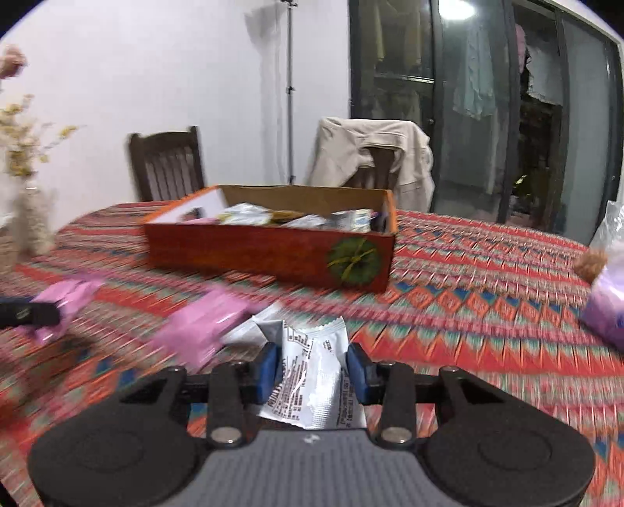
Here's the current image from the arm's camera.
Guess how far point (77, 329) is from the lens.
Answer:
24.5 centimetres.
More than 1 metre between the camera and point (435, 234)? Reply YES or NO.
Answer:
NO.
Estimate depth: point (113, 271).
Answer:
36.5 centimetres.
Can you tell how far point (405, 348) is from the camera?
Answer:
23.9 centimetres.
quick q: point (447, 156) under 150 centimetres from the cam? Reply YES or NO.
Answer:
NO.
